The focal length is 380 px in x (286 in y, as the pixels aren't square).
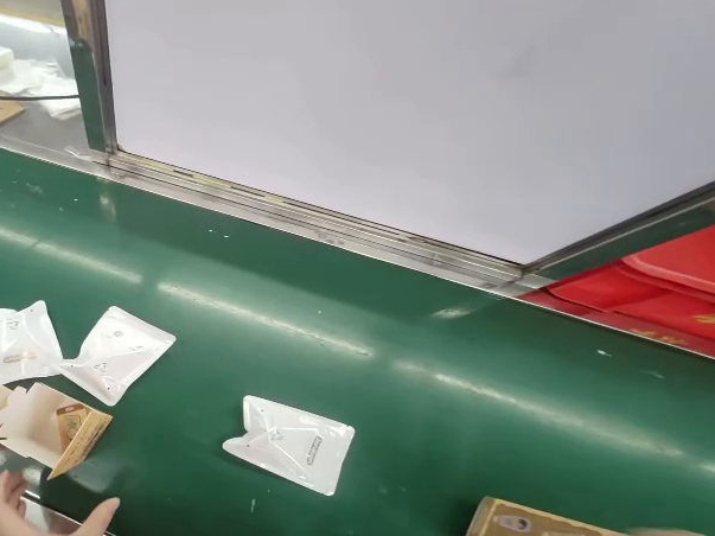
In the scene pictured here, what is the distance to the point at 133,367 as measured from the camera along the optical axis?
1.327 ft

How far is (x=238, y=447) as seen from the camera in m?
0.410

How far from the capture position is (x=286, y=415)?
0.455 metres

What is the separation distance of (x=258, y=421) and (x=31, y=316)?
345 mm

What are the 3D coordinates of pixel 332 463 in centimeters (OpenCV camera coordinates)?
(-2.0, 30.9, 47.0)

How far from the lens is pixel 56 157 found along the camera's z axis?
0.592 metres

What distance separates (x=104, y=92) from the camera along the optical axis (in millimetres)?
499

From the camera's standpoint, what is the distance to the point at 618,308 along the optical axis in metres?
0.892

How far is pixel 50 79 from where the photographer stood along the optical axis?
2.370 feet

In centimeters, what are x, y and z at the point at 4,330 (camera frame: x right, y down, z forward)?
(-42.3, 10.2, 34.5)

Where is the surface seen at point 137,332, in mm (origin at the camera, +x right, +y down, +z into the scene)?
(-256, 107, 419)

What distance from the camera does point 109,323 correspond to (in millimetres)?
404

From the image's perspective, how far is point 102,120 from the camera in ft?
1.754
